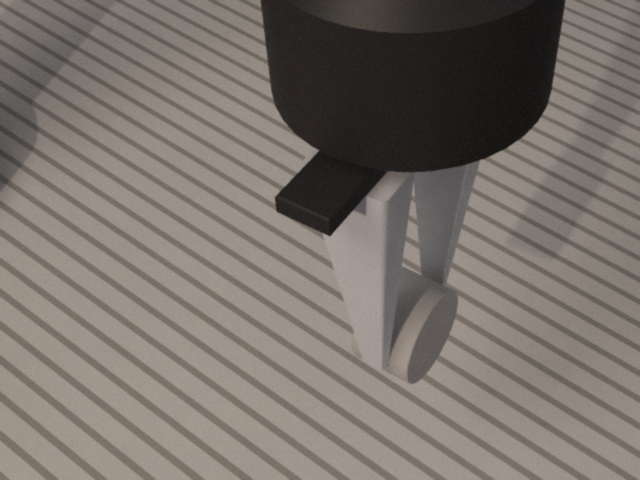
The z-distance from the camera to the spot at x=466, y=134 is 21 cm.
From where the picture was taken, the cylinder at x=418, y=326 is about 30 cm away.
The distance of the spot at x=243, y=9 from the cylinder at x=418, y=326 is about 35 cm.
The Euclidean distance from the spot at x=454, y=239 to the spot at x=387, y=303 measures 5 cm.
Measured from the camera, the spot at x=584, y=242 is 48 cm away.
